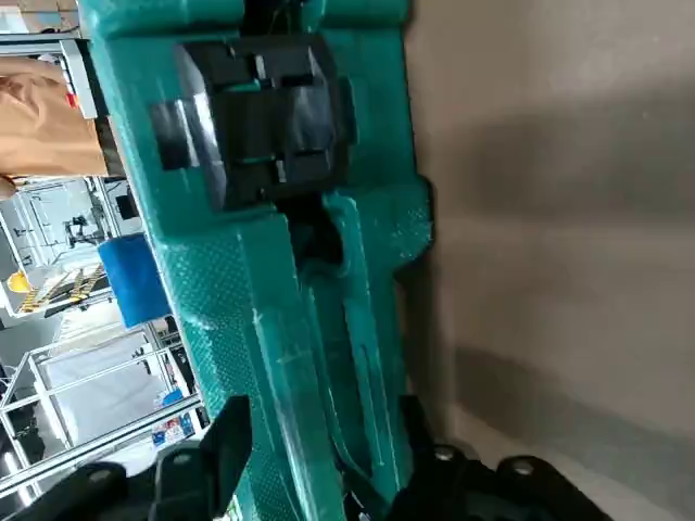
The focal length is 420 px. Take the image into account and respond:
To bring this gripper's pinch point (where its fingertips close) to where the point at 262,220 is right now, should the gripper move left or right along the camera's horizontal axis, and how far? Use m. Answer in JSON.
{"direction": "left", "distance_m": 0.018}

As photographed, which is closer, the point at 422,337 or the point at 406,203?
the point at 406,203

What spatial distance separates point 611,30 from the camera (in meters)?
0.093

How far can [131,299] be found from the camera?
1.022 meters

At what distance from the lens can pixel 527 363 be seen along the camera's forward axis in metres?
0.144

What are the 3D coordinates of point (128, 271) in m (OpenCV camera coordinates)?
(-0.532, 0.023, 1.011)

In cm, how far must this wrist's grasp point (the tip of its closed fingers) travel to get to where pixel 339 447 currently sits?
3.5

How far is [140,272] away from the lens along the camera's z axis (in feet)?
3.371

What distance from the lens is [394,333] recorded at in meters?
0.161

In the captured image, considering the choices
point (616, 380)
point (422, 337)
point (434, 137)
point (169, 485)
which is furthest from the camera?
point (422, 337)

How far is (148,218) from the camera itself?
0.125 metres

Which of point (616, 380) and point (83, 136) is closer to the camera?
point (616, 380)

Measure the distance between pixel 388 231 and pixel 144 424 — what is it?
1.691 metres

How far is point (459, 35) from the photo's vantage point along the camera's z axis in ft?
0.417

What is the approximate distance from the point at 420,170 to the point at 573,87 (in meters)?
0.064

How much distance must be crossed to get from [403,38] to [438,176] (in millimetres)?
50

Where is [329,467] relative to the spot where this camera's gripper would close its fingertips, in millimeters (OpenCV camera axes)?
(1, 24, 4)

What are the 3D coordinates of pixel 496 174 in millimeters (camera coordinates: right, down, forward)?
(46, -28, 131)

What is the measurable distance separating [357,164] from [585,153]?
7.0 centimetres

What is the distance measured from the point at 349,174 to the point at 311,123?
2.5cm

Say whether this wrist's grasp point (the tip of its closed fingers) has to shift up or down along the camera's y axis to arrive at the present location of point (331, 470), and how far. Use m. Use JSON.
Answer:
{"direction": "down", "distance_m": 0.026}

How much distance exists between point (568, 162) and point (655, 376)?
0.197 feet

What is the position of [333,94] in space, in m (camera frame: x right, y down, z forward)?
(-0.005, -0.051, 0.126)

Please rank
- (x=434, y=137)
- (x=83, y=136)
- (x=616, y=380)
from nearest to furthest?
(x=616, y=380)
(x=434, y=137)
(x=83, y=136)

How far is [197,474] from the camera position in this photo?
0.098 m

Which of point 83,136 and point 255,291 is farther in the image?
point 83,136

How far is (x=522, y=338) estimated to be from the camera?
14.2cm
